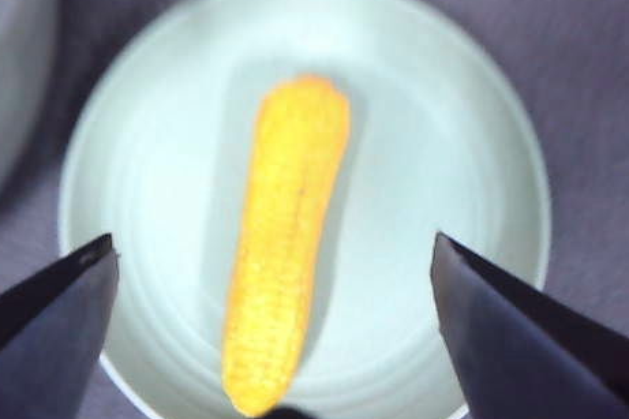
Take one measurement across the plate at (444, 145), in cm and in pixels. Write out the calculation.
Actual span: about 20.3 cm
Opposite edges: (59, 214), (550, 214)
Span in pixels = 550 - 59 = 491 px
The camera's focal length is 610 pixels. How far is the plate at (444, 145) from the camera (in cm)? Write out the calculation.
Distance = focal length * actual span / span in pixels = 610 * 20.3 / 491 = 25.2 cm
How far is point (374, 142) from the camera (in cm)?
28.0
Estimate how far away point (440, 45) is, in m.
0.269
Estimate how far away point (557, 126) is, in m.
0.281
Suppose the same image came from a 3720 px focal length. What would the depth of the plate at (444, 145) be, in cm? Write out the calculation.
Distance = focal length * actual span / span in pixels = 3720 * 20.3 / 491 = 153.8 cm
